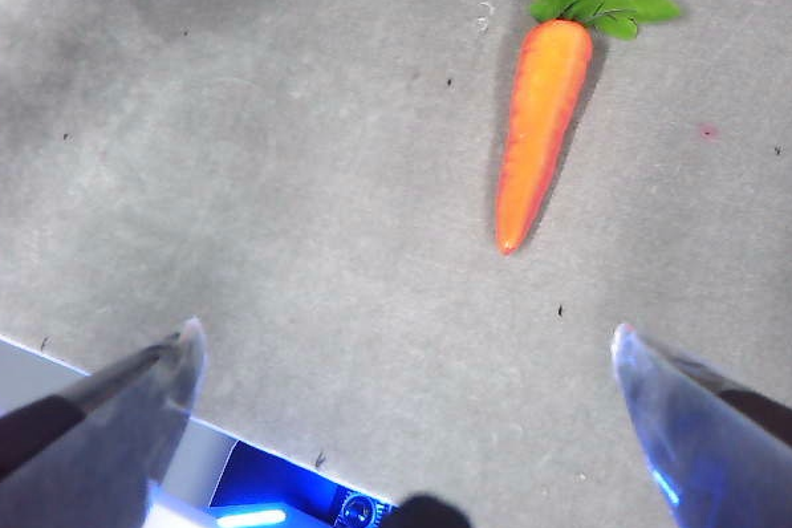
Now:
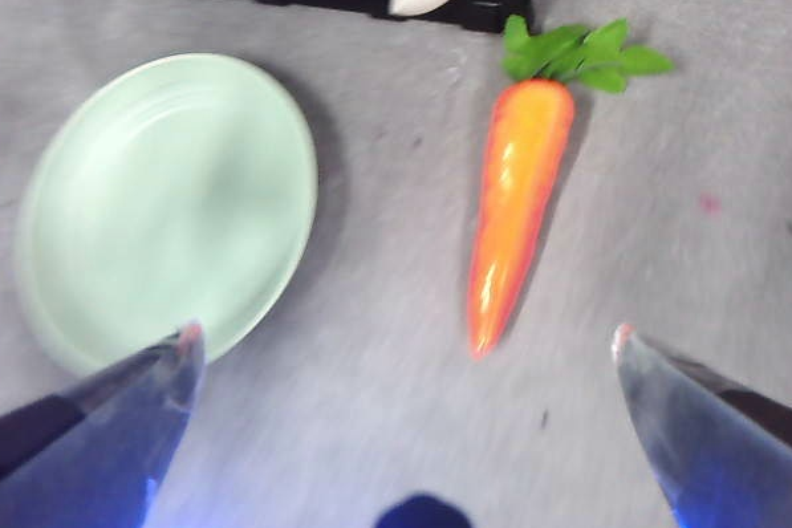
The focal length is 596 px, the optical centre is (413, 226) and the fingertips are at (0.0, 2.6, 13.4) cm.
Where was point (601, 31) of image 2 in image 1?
out of view
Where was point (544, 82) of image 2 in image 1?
[567, 22]
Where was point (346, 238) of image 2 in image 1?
[384, 163]
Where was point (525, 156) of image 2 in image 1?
[549, 86]
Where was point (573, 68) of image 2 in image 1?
[592, 12]
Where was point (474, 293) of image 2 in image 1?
[500, 204]
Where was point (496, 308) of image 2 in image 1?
[520, 216]
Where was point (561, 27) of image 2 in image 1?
out of view
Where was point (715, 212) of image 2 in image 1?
[713, 139]
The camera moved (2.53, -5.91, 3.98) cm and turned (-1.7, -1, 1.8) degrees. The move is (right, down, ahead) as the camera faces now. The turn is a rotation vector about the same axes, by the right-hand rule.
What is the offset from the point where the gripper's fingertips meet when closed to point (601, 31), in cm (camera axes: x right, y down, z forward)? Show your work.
Same point in image 1: out of view, so can't triangulate
Depth ≈ 29.5 cm
Right of the camera = (x − centre x) × depth ÷ focal length = (601 − 413) × 29.5 ÷ 596 = 9.3 cm
Down from the camera = (y − centre y) × depth ÷ focal length = (31 − 226) × 29.5 ÷ 596 = -9.7 cm
From the fingertips = (right, down, depth) − fingertips = (9.3, -9.7, 29.5) − (0.0, 2.6, 13.4) = (9.3, -12.3, 16.1) cm
Between the fingers? no
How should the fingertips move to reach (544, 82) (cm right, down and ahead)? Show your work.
Same point in image 1: (567, 22)
Lens distortion: small
Without the rotation = (567, 22) rotated by (1.7, 1, -1.8) degrees = (573, -4)
Shift in y = -4 − 82 = -86 px
Pixels from centre = -4 − 226 = -230 px
Depth = (focal length × move down − pixels from centre × move ahead) ÷ shift = (596 × (-5.91) − (-230) × 3.98) ÷ (-86) = (-3522.36 − (-915.4)) ÷ (-86) = -2606.96 ÷ (-86) = 30.3 cm
Right of the camera = (x − centre x) × depth ÷ focal length = (544 − 413) × 30.3 ÷ 596 = 6.7 cm
Down from the camera = (y − centre y) × depth ÷ focal length = (82 − 226) × 30.3 ÷ 596 = -7.3 cm
From the fingertips = (right, down, depth) − fingertips = (6.7, -7.3, 30.3) − (0.0, 2.6, 13.4) = (6.7, -9.9, 16.9) cm
Between the fingers? no
